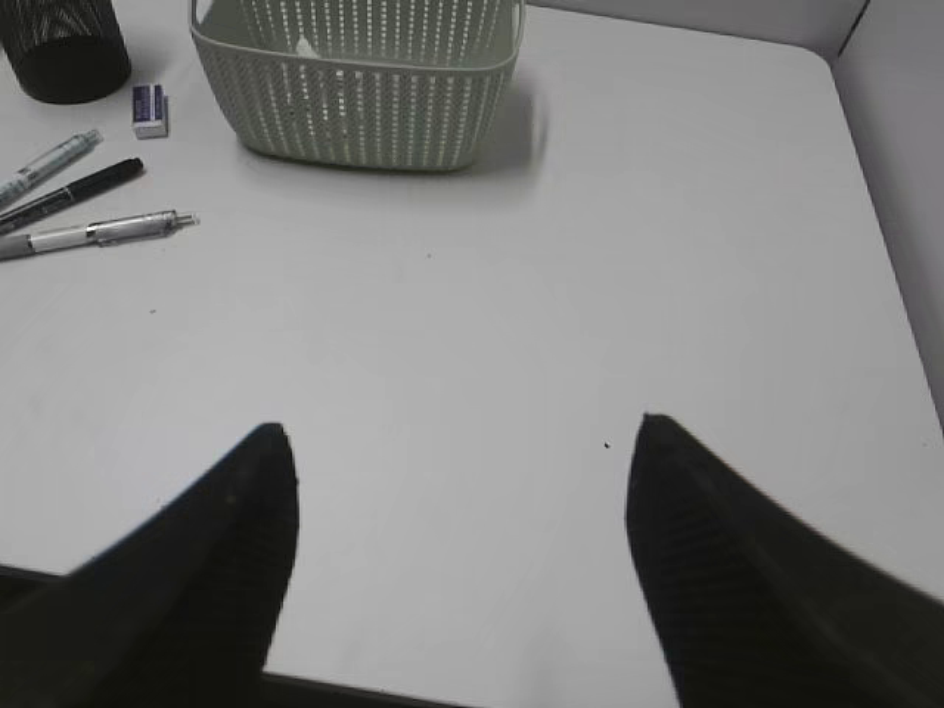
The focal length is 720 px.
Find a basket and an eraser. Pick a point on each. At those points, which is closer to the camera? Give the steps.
Basket: at (362, 81), depth ≈ 43.2 cm
Eraser: at (149, 108), depth ≈ 50.0 cm
Depths: 43.2 < 50.0
Closer: basket
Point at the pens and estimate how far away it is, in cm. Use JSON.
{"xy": [92, 233], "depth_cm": 43.4}
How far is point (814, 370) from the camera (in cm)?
42.6
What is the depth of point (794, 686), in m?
0.068
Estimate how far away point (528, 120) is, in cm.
55.0
